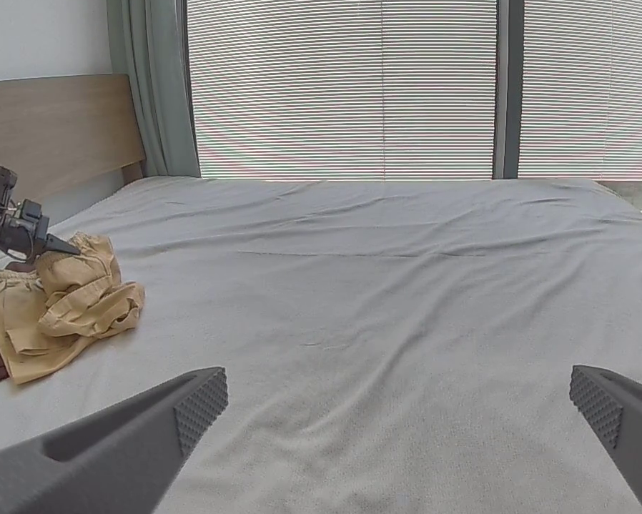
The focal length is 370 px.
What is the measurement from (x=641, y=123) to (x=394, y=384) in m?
1.548

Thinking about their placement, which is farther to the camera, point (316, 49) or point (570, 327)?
point (316, 49)

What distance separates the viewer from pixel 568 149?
1.253m

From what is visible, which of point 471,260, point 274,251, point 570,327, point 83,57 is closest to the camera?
point 570,327

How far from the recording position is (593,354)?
1.482ft

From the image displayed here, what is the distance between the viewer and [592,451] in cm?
32.5

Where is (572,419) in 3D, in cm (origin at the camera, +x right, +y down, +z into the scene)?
(28.6, 20.9, 36.9)

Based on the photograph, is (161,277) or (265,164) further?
(265,164)

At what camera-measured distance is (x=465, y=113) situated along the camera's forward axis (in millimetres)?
1401

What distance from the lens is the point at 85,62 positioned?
1327 millimetres

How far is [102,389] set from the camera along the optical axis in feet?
1.738

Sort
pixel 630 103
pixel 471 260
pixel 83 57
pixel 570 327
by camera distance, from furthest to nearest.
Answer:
pixel 83 57, pixel 630 103, pixel 471 260, pixel 570 327

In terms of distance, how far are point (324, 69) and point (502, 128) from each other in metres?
0.795

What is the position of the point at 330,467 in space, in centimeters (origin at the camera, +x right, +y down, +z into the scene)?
(0.3, 23.3, 39.5)

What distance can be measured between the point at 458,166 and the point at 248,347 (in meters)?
1.267

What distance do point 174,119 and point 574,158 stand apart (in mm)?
1722

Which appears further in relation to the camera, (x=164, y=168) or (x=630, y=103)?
(x=164, y=168)

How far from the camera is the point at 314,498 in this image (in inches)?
14.32

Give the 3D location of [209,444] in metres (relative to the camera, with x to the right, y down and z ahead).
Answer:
(-0.139, 0.228, 0.442)

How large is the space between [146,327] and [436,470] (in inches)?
20.95

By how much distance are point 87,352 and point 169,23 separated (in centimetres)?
134.8

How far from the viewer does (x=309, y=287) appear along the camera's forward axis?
0.746 metres

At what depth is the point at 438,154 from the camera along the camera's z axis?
1.499m
